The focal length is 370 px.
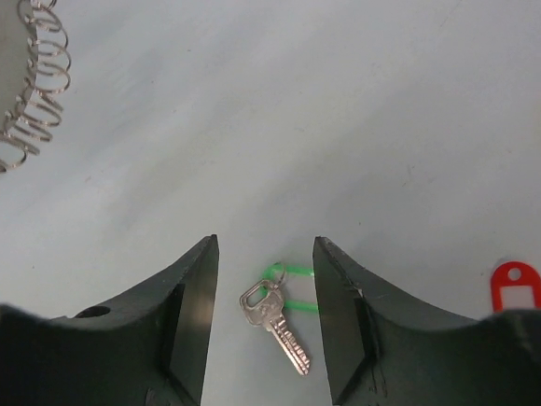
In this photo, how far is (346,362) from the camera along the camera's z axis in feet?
0.292

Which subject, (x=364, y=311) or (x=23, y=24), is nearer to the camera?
(x=364, y=311)

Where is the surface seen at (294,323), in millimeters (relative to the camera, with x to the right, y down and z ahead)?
(13, 65, 196)

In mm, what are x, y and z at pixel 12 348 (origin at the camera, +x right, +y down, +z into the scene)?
(-26, 15, 36)

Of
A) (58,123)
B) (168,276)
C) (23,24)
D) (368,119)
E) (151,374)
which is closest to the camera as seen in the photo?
(151,374)

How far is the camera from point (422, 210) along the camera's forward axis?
0.664ft

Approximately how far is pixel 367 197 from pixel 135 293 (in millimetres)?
153

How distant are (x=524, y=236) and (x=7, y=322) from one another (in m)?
0.218

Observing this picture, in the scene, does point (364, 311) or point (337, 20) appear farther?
point (337, 20)

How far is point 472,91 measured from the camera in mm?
221

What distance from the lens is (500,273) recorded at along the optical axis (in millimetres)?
180

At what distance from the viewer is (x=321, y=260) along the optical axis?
0.426 feet

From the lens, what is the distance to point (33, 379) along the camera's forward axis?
0.039m

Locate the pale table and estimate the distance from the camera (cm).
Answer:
(245, 90), 25.8 cm

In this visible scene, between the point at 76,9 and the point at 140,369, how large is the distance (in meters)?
0.375

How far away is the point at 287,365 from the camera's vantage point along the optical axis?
0.189 m

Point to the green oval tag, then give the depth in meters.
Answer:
(300, 306), 0.198 meters

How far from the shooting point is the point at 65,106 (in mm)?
291

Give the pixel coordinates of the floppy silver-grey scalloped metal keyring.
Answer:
(3,80)

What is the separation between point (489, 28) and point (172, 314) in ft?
0.861
